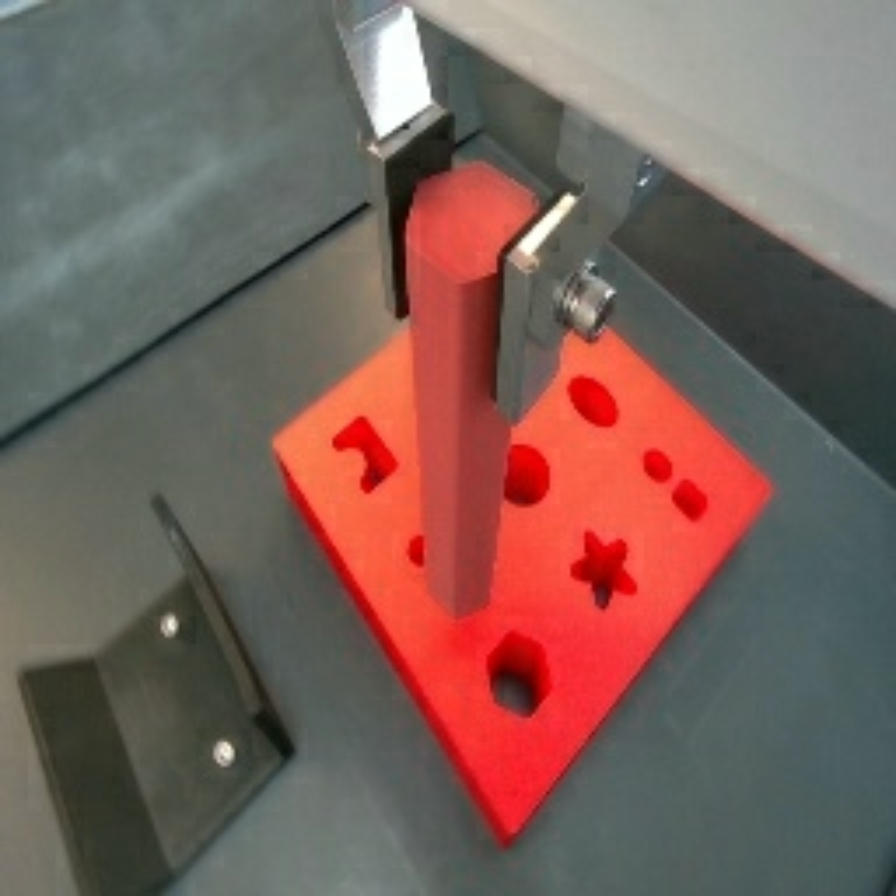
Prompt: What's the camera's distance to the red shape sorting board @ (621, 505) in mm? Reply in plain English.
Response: Estimated at 334 millimeters.

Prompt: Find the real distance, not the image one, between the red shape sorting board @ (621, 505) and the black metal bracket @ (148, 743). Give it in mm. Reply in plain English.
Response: ~301 millimeters

